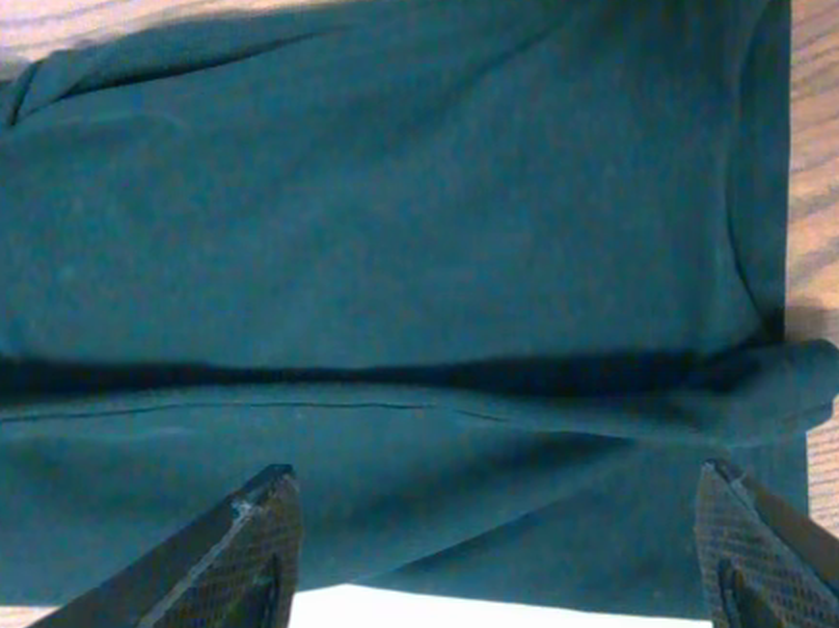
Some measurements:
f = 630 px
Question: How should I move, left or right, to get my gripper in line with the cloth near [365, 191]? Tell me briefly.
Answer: Left, as far as I can tell.

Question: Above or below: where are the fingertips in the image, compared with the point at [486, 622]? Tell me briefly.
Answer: In the image, the fingertips are above the point at [486, 622].

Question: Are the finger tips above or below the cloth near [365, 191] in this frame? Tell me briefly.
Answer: The finger tips appear below the cloth near [365, 191] in the frame.

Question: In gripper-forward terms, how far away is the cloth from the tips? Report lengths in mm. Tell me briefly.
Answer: Around 205mm forward.

